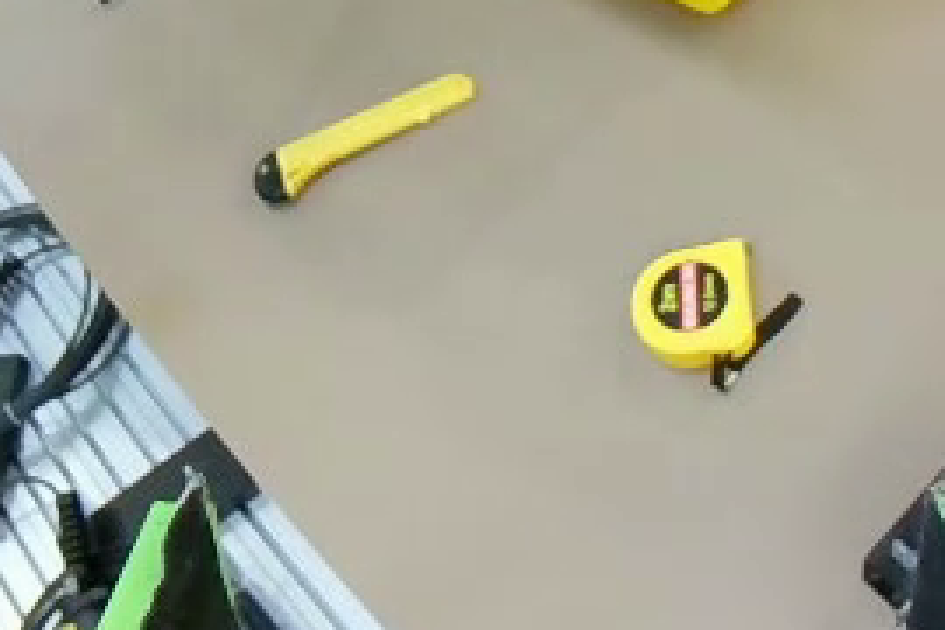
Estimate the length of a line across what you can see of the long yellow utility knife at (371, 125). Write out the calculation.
True span ≈ 14.2 cm
Opposite edges: (256, 190), (464, 74)
Span in pixels = sqrt((464 - 256)^2 + (190 - 74)^2) = 238 px
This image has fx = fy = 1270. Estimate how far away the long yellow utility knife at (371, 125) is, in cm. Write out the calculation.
Distance from the camera = focal length * true span / span in pixels = 1270 * 14.2 / 238 = 75.8 cm
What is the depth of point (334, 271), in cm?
71.1
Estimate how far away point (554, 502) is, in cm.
59.2
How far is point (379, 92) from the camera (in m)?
0.780
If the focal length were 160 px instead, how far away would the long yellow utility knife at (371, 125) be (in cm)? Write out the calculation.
Distance from the camera = focal length * true span / span in pixels = 160 * 14.2 / 238 = 9.5 cm
